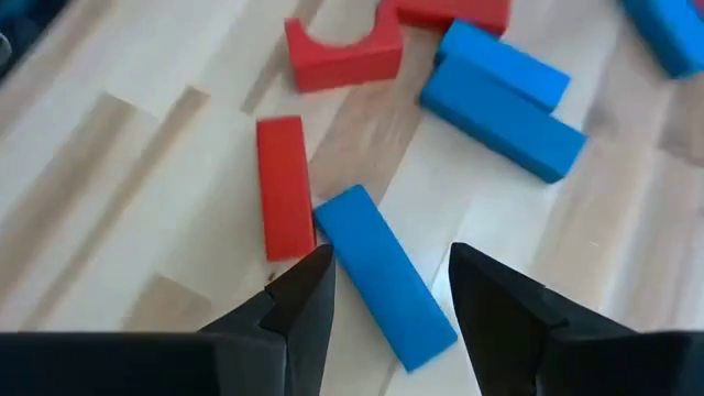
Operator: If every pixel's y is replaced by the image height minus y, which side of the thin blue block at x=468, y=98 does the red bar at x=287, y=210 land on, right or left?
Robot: left
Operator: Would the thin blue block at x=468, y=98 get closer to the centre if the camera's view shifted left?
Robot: no
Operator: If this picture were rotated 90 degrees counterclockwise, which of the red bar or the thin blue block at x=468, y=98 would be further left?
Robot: the thin blue block
